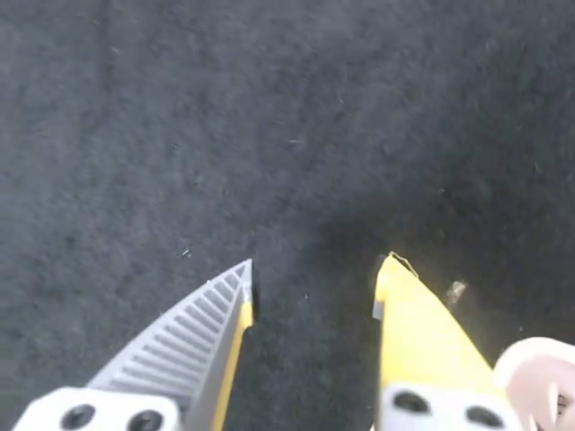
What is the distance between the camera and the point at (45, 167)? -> approximately 0.164m
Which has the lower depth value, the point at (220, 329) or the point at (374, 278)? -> the point at (220, 329)
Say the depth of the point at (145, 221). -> approximately 0.166m
